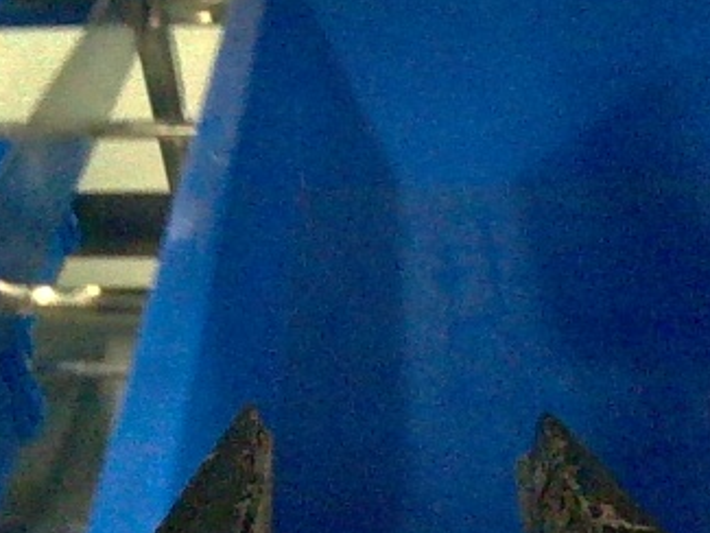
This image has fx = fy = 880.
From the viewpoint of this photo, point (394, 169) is 58.5 cm away.
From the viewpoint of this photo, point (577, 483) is 8.3 cm away.
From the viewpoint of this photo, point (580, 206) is 57.6 cm away.
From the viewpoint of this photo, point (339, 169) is 57.1 cm away.
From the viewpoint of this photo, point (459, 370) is 48.0 cm away.
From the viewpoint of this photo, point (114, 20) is 80.3 cm away.
